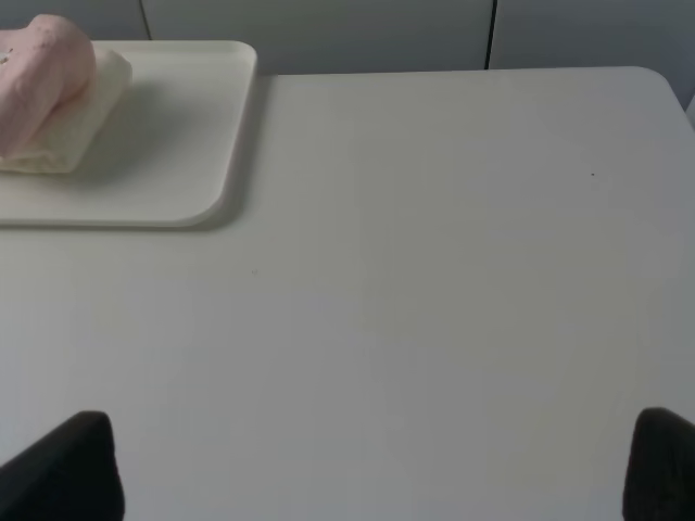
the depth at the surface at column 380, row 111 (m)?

0.606m

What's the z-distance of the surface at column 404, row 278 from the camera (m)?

0.472m

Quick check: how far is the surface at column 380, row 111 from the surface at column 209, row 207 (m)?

0.187m

